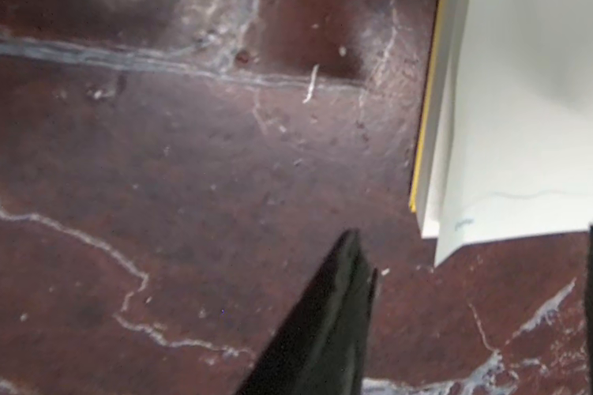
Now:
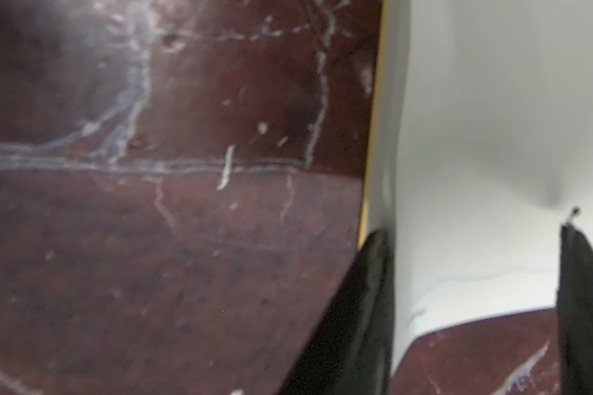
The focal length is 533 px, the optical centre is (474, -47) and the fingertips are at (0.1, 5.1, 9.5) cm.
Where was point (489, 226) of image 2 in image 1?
[531, 147]
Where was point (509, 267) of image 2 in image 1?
[547, 188]
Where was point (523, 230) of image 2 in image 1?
[560, 153]
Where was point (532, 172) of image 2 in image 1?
[568, 100]
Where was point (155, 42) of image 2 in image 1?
out of view
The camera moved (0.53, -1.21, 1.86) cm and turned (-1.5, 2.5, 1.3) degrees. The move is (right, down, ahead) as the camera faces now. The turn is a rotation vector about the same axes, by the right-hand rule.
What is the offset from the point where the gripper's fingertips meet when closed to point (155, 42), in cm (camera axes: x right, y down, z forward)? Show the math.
In image 1: out of view, so can't triangulate
Estimated depth ~ 8.6 cm
Right of the camera = (x - centre x) * depth / focal length = (155 - 474) * 8.6 / 533 = -5.1 cm
Down from the camera = (y - centre y) * depth / focal length = (42 - (-47)) * 8.6 / 533 = 1.4 cm
From the fingertips = (right, down, depth) - fingertips = (-5.1, 1.4, 8.6) - (0.1, 5.1, 9.5) = (-5.2, -3.7, -0.9) cm
Between the fingers? no
